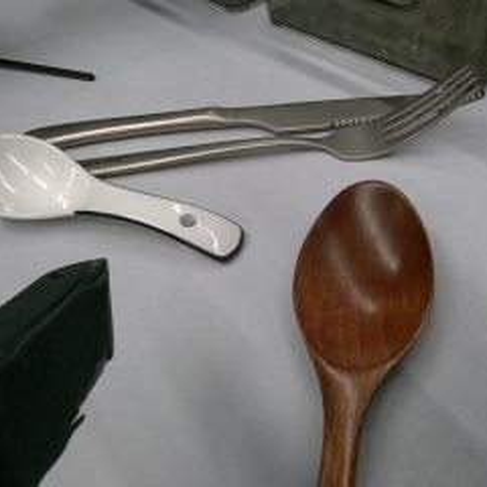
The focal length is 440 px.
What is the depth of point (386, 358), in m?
0.12
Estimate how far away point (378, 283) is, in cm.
13.3
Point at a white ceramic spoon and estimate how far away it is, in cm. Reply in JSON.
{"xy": [19, 179], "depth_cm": 19.1}
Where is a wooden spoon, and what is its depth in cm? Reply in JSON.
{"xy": [362, 283], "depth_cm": 13.3}
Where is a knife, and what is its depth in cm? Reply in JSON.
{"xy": [303, 116], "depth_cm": 20.5}
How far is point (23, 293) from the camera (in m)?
0.07
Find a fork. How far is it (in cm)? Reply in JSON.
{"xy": [360, 143], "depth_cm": 18.7}
